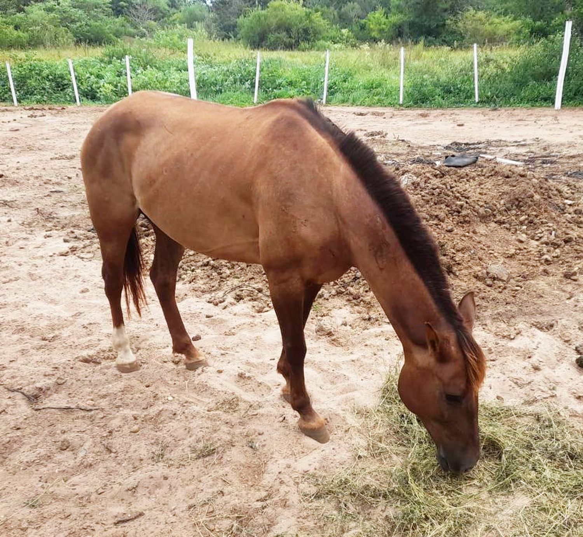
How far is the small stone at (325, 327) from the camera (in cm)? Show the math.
Endpoints: (315, 330), (334, 330)
Real size ≈ 16.0 cm
Size in pixels = 334 − 315 = 19 px
Focal length ≈ 490 px
Depth = focal length × real size / size in pixels = 490 × 16.0 / 19 = 412.6 cm
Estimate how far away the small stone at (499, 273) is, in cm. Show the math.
Endpoints: (486, 269), (509, 274)
Real size ≈ 22.0 cm
Size in pixels = √((509 − 486)² + (274 − 269)²) = 24 px
Depth = focal length × real size / size in pixels = 490 × 22.0 / 24 = 449.2 cm
